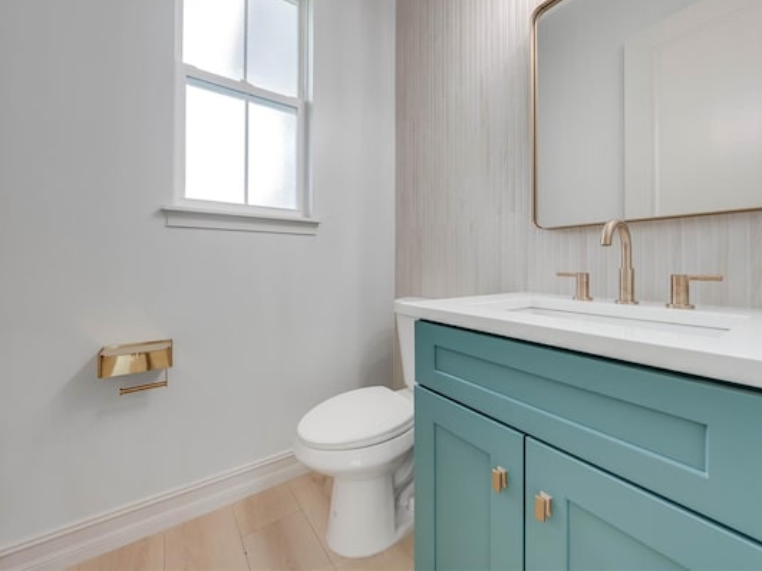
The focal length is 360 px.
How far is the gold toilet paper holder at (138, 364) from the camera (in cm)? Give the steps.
Endpoints: (97, 371), (173, 362)
Physical size ≈ 25.6 cm
Apparent size = √((173 − 97)² + (371 − 362)²) = 77 px
Distance = focal length × physical size / apparent size = 360 × 25.6 / 77 = 119.7 cm
